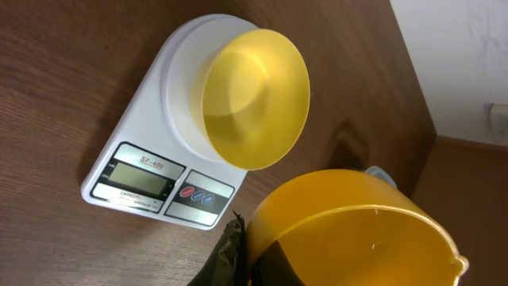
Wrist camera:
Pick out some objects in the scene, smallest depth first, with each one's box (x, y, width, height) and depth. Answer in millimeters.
1. white digital kitchen scale: [81, 14, 176, 216]; 238 mm
2. yellow bowl: [197, 29, 113, 141]; 271 mm

